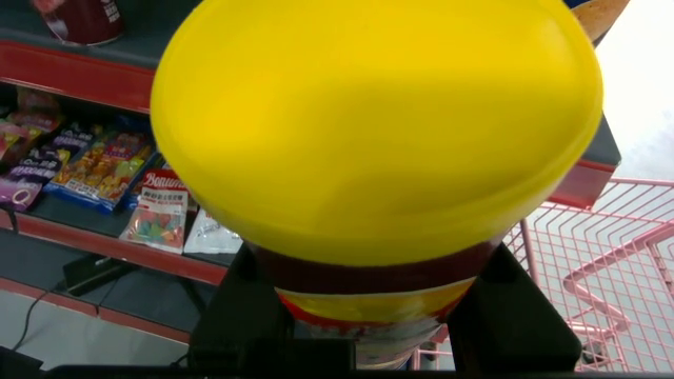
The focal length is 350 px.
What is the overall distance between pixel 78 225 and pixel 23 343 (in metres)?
0.621

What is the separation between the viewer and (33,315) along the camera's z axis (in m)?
1.019

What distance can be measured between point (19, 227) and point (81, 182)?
155 millimetres

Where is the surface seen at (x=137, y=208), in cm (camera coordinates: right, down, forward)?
(-38.3, 3.4, 67.6)

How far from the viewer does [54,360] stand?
0.980 meters

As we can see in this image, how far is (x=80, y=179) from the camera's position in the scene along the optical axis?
703 mm

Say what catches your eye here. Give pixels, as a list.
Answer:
- pink cart [605,279]

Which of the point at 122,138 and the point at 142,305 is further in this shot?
the point at 142,305

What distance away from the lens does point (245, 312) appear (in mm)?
77

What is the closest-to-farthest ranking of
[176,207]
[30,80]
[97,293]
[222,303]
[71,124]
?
[222,303] < [30,80] < [176,207] < [71,124] < [97,293]

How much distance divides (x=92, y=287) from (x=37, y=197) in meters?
0.409

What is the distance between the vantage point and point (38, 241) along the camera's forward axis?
1059 mm

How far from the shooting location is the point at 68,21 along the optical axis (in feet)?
1.005

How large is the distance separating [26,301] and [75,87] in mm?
1044

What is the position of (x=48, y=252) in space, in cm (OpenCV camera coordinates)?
(-85.3, 18.1, 103.9)

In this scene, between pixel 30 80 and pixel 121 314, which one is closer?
pixel 30 80

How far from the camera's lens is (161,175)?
0.711m

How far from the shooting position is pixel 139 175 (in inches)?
28.63
